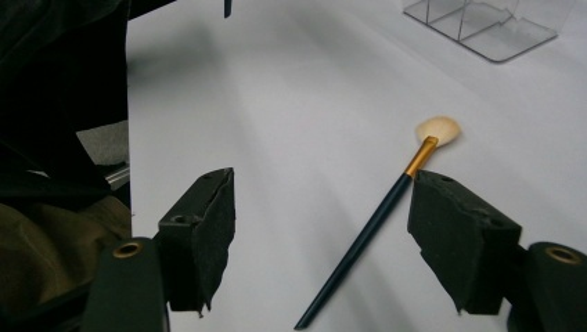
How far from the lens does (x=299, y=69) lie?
11.61 inches

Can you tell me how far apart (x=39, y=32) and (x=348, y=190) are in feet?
0.985

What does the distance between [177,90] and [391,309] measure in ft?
0.967

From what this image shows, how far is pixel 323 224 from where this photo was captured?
186mm

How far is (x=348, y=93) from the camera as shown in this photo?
0.255 metres

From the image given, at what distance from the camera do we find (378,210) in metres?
0.177

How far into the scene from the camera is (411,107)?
8.92 inches

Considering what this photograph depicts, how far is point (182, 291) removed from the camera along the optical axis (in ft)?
0.230

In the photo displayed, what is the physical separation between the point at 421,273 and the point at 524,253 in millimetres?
95

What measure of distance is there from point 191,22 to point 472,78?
37.5cm

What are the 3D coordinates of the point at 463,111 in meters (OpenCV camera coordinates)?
(0.120, -0.039, 0.212)

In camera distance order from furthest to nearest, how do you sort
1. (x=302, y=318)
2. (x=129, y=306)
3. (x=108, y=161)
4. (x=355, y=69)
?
(x=108, y=161), (x=355, y=69), (x=302, y=318), (x=129, y=306)

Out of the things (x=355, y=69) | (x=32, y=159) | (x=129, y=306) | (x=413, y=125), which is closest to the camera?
(x=129, y=306)

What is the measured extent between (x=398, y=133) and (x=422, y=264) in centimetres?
9.5

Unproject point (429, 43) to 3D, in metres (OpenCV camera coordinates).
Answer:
(0.123, -0.110, 0.268)

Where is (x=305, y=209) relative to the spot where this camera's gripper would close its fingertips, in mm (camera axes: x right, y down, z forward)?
(-1, 22, 84)

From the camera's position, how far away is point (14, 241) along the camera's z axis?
0.890 feet

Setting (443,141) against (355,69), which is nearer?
(443,141)

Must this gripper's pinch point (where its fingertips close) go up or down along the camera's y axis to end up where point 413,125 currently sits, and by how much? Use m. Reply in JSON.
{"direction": "up", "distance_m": 0.036}

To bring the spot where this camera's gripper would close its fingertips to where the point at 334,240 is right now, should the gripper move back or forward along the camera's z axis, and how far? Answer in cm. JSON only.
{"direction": "forward", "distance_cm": 6.5}

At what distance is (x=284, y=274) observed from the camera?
0.173m

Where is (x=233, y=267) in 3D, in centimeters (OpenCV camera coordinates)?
(-3.7, 6.2, 18.4)

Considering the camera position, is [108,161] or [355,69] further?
[108,161]

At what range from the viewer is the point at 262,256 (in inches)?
7.22

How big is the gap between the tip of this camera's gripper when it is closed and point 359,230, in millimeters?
78

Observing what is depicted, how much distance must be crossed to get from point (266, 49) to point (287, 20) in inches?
2.38

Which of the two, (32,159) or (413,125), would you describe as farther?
(32,159)
